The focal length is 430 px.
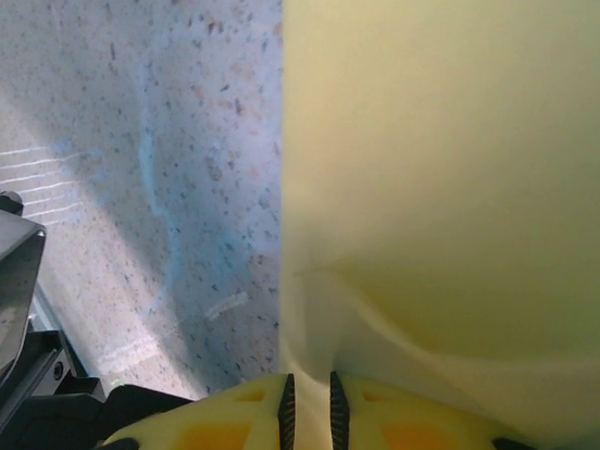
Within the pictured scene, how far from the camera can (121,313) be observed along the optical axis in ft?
0.76

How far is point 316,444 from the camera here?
0.11 metres

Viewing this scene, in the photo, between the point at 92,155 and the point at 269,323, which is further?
the point at 92,155

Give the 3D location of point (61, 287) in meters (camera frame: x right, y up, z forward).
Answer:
(-0.203, -0.053, 0.361)

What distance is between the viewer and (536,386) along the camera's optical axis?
5.9 cm

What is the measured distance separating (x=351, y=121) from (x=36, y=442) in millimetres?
104

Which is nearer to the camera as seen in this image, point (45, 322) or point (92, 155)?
point (92, 155)

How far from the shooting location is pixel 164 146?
132 mm

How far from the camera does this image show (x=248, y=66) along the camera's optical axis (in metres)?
0.09

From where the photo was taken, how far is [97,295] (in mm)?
263

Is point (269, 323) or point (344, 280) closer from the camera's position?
point (344, 280)

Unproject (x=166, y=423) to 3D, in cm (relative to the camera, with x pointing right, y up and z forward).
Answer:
(-2.1, -3.2, 6.7)

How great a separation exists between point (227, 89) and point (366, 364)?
0.07 metres

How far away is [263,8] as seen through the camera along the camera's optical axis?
8.2 cm

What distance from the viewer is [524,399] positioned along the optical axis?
61 mm

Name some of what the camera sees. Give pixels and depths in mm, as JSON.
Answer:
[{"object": "paper", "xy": [469, 166], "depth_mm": 58}]

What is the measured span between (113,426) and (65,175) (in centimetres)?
17.1

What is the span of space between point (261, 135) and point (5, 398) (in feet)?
0.33
